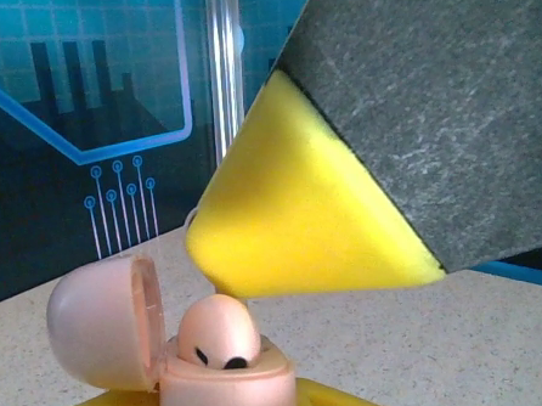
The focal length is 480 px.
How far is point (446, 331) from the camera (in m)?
0.46
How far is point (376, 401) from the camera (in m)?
0.37
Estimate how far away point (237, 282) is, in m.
0.08
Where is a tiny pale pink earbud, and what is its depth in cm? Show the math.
Location: (220, 332)
Edge pixels: (178, 331), (259, 331)
Apparent span = 259 - 178 = 81 px
Real span ≈ 1.2 cm
Distance = focal length * real span / apparent span = 480 * 1.2 / 81 = 7.1 cm
